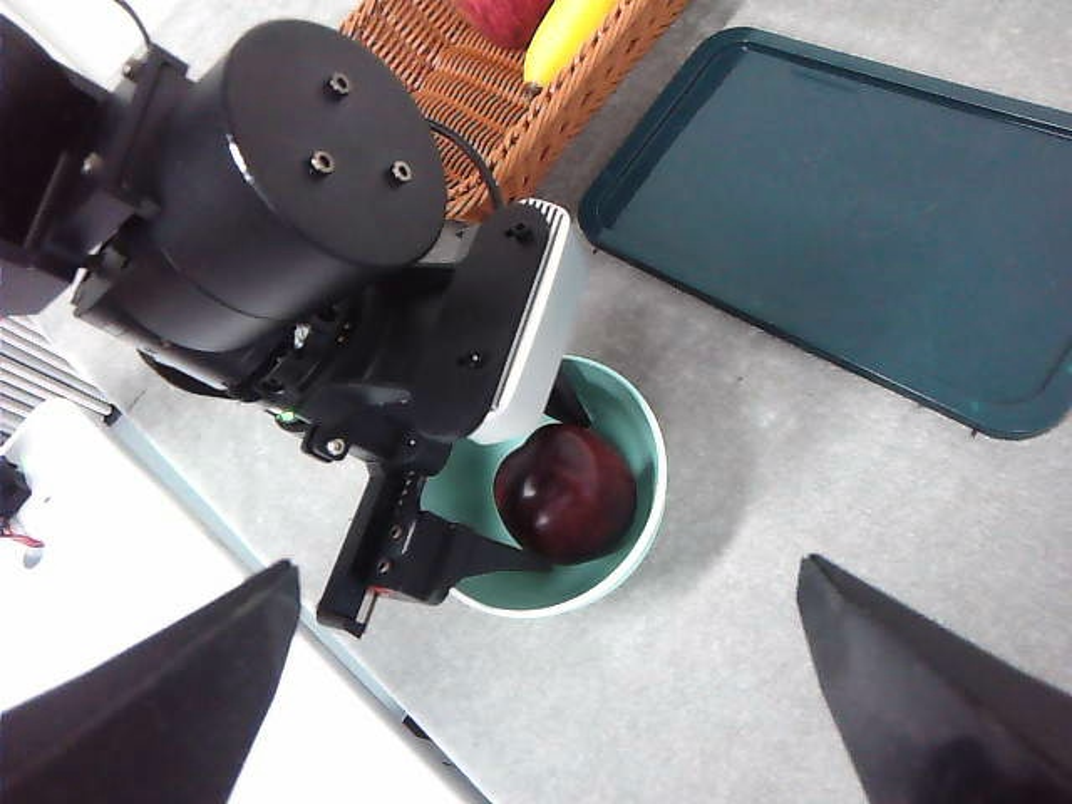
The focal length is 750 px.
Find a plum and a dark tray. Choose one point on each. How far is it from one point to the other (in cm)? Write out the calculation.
Plum: pixel (566, 493), depth ≈ 31.7 cm
Dark tray: pixel (838, 218), depth ≈ 38.6 cm
Offset in the image plane ≈ 19.2 cm
Depth offset = 38.6 - 31.7 = 6.9 cm
Straight-line distance = √(offset in the image plane² + depth offset²) = √(19.2² + 6.9²) = 20.4 cm
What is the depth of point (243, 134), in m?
0.153
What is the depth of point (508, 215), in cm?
22.4
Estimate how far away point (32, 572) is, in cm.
48.9
